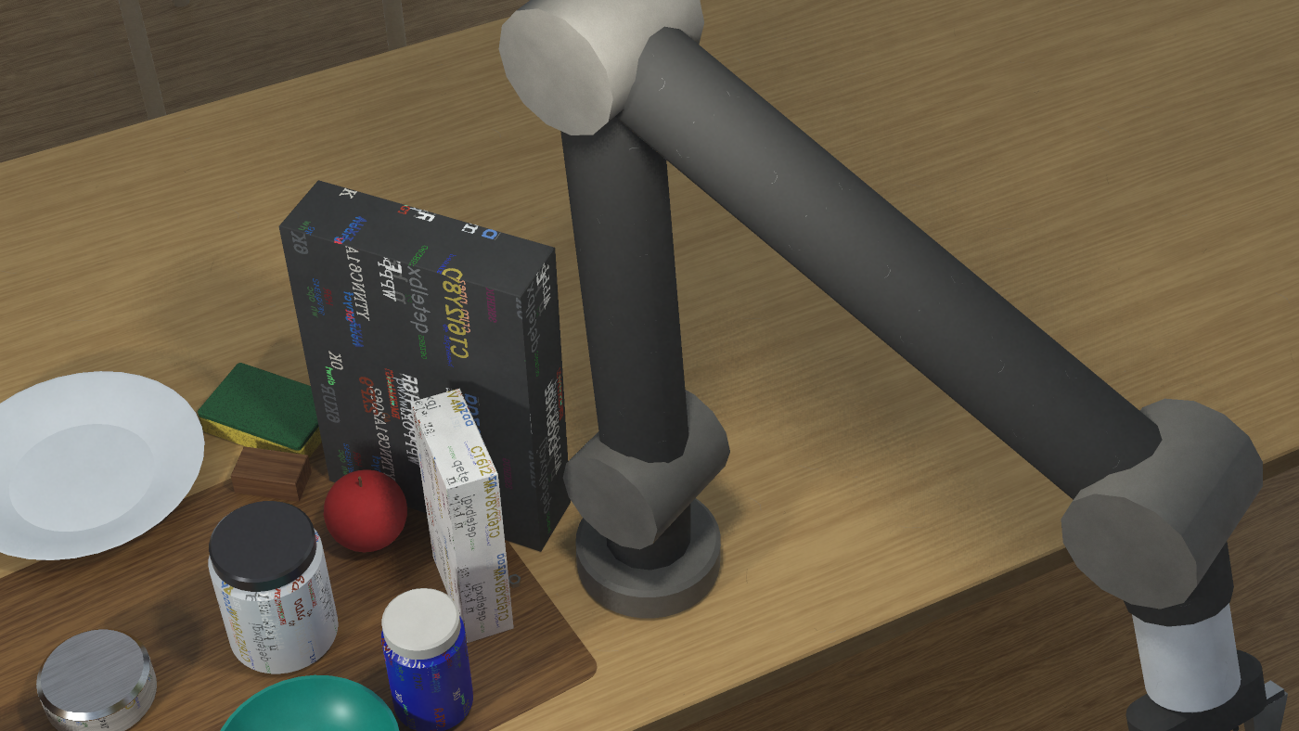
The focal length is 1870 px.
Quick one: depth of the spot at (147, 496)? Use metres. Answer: 1.58
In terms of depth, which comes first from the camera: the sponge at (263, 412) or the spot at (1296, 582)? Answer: sponge at (263, 412)
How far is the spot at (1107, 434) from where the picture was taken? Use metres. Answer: 1.13
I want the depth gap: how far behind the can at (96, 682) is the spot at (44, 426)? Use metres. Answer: 0.22
